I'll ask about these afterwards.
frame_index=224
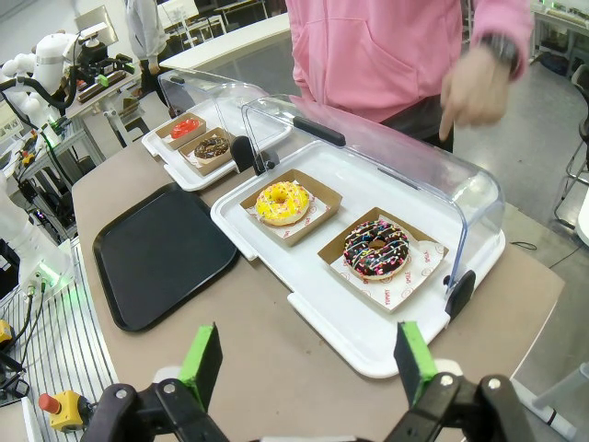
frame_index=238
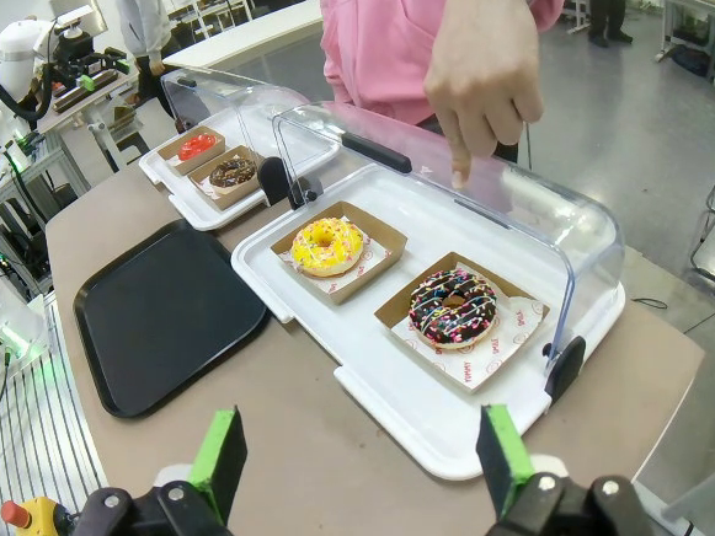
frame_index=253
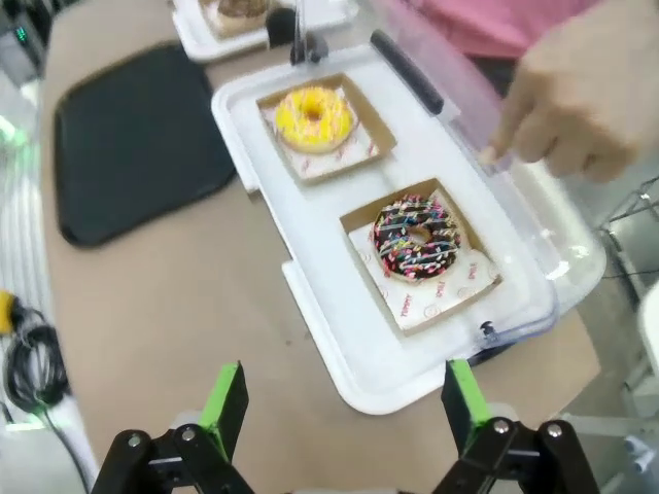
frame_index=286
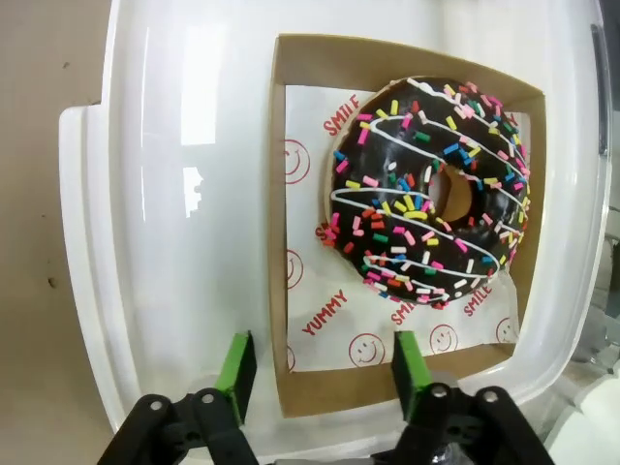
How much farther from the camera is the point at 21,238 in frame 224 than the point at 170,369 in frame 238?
18.5 cm

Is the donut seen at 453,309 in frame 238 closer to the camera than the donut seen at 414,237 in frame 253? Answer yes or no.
no

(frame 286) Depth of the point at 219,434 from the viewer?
about 7.7 cm

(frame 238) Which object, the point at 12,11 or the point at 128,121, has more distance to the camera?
the point at 12,11

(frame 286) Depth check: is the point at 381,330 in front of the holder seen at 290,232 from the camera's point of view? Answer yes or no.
no

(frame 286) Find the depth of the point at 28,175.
about 10.9 cm

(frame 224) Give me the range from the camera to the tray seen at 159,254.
about 60.1 cm

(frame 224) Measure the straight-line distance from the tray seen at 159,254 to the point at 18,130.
about 281.7 cm

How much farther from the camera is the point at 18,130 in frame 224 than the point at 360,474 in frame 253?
179.3 cm

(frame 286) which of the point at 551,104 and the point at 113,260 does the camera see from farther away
the point at 551,104

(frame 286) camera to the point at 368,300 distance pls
about 15.8 cm

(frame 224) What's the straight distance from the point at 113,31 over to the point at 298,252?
about 539.8 cm

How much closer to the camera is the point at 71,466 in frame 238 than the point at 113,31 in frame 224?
335.5 cm

